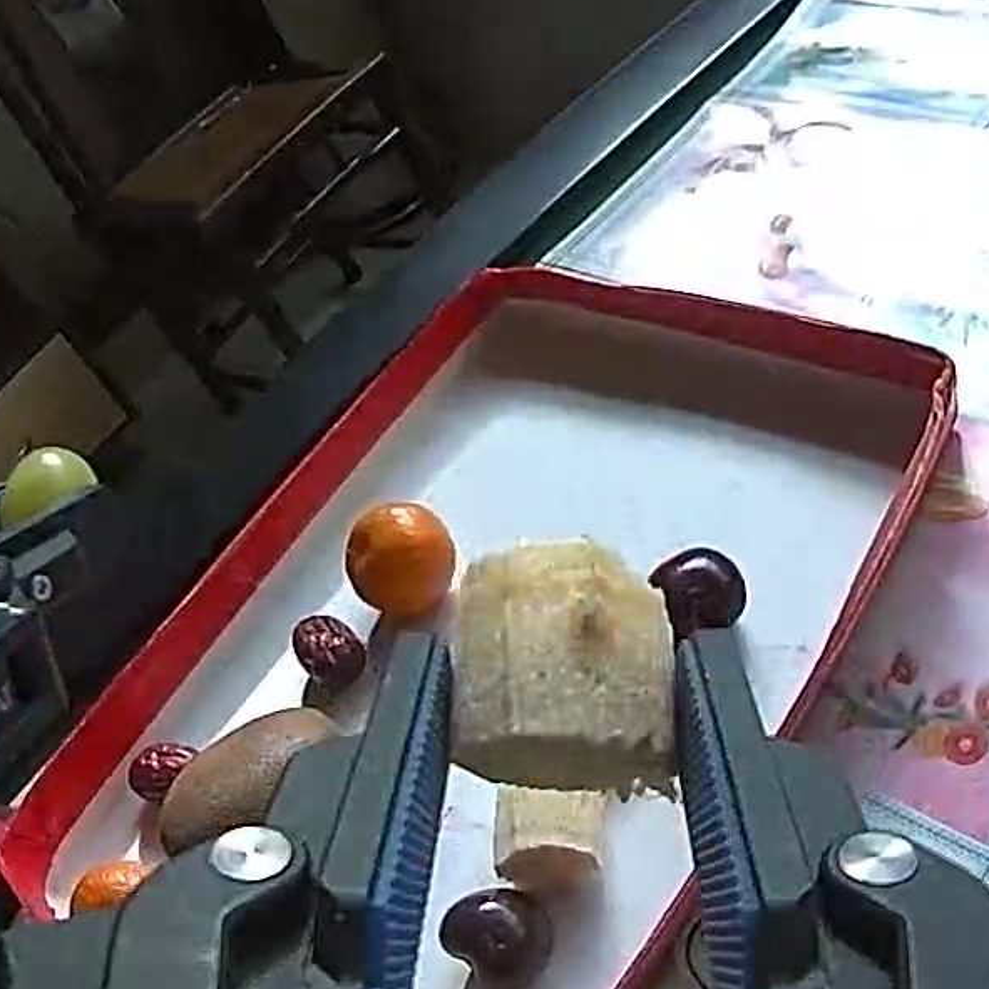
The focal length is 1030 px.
Question: If a laser pointer held at the banana chunk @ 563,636 put its dot on the orange @ 395,554, in which direction across the image was it shining, right or left?
Answer: left

Question: Would the orange @ 395,554 have to move rightward in the image to sit directly above or below the banana chunk?
Answer: yes

Question: For the orange @ 395,554 and the banana chunk to be equally far from the camera by moving only the orange @ 395,554, should the orange @ 395,554 go toward the camera or away from the camera?
Answer: toward the camera

Question: Does the banana chunk miss out on being the less distant of it and the orange @ 395,554 from the lens?
Answer: no

